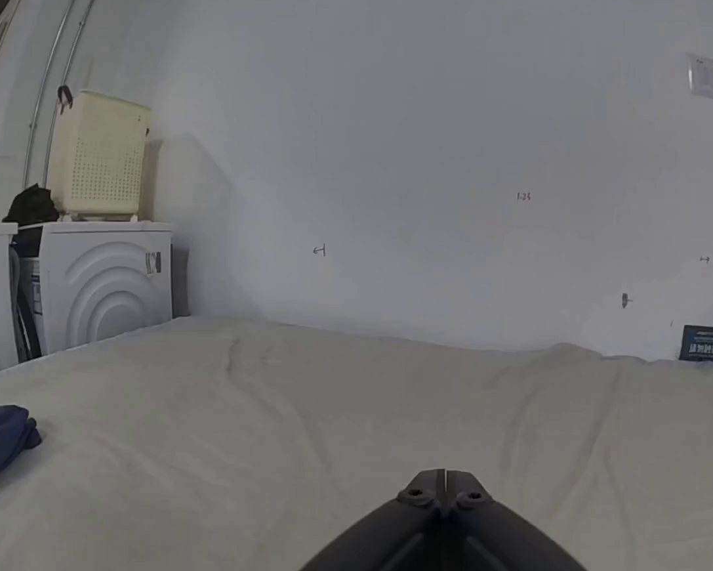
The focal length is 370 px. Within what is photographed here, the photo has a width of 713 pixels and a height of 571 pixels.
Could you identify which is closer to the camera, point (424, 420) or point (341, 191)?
point (424, 420)

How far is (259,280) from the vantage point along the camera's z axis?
4.458 feet

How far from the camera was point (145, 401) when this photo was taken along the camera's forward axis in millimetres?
577

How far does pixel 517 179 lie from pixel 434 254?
341mm

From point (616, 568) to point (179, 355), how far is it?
89.9 centimetres

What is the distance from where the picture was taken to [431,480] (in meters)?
0.098

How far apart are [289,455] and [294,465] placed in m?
0.023

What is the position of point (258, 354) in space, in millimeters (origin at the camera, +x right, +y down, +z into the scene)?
(-237, 158, 873)

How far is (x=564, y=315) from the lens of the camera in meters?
0.972

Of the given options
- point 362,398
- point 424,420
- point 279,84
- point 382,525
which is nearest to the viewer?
point 382,525

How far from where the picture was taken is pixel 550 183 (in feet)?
3.168

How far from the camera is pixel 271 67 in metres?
1.298

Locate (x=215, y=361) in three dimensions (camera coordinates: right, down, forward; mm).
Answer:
(-320, 162, 796)

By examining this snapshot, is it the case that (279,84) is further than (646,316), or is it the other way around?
(279,84)

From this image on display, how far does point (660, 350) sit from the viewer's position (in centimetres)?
85.7

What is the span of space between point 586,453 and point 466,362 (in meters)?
0.445

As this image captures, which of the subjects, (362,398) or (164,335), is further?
(164,335)

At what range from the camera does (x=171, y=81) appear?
1.518 meters

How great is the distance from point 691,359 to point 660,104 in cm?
83.1

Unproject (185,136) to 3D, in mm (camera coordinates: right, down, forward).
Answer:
(-770, -643, 1479)

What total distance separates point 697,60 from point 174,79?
2134 mm

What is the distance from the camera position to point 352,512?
341 millimetres

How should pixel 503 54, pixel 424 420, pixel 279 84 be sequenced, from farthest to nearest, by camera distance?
pixel 279 84 > pixel 503 54 > pixel 424 420
